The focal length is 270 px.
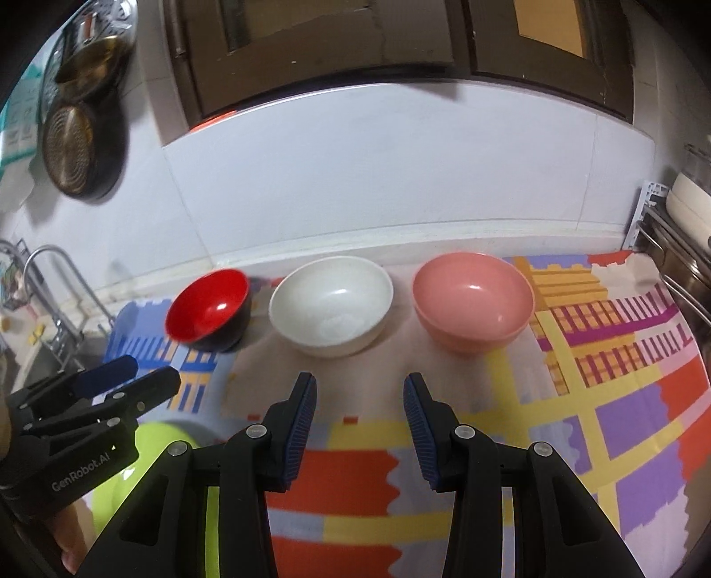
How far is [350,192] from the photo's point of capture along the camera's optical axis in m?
0.307

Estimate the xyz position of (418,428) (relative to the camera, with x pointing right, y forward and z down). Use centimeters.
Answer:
(2.0, 8.7, 4.3)

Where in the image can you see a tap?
(62, 253)

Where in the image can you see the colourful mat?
(622,400)

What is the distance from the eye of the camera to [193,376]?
283mm

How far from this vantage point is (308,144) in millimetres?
262

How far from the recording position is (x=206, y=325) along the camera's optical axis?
0.317m

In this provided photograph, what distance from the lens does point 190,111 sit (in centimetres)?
25.6

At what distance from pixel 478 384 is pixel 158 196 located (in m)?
0.457

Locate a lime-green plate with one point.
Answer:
(125,489)

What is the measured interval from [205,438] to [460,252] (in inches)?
13.40

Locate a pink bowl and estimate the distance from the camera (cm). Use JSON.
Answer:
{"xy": [473, 305], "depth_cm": 28.5}

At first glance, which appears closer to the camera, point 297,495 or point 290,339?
point 297,495

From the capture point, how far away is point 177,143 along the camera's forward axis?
238mm

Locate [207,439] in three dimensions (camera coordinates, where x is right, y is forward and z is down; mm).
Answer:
(-155, 224, 136)

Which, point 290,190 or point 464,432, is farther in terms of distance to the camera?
point 290,190

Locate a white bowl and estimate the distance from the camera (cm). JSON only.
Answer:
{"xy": [331, 305], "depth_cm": 32.6}

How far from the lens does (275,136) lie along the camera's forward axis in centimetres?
25.2

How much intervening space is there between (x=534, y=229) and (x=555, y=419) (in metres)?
0.264

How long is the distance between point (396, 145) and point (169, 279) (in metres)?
0.400

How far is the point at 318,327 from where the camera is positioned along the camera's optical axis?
30.9 centimetres

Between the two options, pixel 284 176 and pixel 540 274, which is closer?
pixel 284 176
